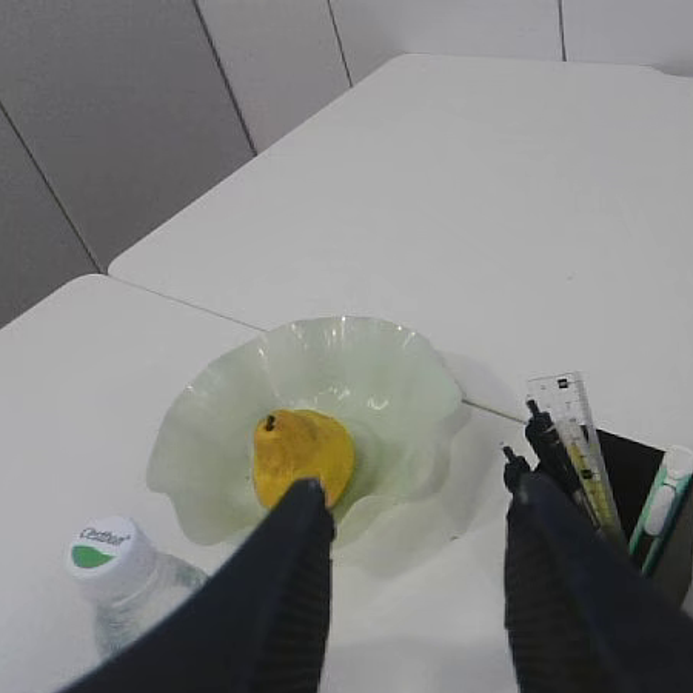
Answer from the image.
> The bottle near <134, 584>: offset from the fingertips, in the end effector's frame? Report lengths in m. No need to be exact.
The gripper should go 0.12 metres left, 0.15 metres down and 0.15 metres forward.
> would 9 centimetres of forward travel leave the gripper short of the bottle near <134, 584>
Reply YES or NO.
YES
